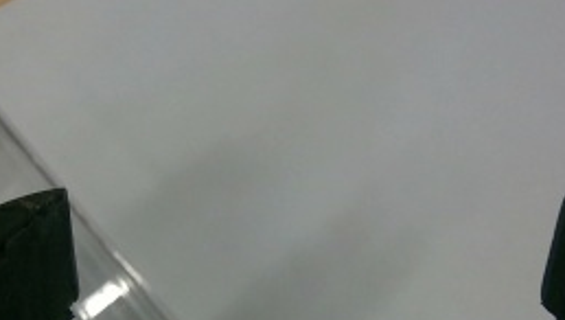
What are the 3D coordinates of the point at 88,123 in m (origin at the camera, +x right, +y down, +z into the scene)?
(-0.103, -0.019, 0.250)

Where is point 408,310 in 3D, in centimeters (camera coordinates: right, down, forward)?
(5.8, 6.9, 21.6)

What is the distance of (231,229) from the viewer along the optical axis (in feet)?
0.748

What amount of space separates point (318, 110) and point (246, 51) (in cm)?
5.7

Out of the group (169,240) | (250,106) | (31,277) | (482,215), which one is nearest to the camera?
(31,277)

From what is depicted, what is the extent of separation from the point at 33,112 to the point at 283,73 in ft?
0.452

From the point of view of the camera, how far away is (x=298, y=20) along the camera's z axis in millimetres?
298

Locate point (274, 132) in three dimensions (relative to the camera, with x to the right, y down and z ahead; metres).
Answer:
(-0.004, -0.014, 0.257)

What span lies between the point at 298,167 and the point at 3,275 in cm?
18.9

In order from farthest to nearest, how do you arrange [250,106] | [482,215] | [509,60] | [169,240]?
[509,60], [250,106], [482,215], [169,240]

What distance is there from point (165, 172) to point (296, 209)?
69 millimetres

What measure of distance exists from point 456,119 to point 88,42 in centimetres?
21.5

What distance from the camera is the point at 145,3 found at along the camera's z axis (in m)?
0.295

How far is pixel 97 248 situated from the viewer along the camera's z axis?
0.713 ft

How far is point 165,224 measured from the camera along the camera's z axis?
0.226 meters

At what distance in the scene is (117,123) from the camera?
0.251 meters

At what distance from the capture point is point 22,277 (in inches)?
2.73

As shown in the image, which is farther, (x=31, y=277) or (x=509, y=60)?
(x=509, y=60)

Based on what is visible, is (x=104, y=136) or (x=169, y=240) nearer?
(x=169, y=240)

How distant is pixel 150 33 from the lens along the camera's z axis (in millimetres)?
283

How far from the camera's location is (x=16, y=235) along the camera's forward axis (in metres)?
0.069

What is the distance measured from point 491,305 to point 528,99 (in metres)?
0.128

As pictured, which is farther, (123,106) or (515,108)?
(515,108)
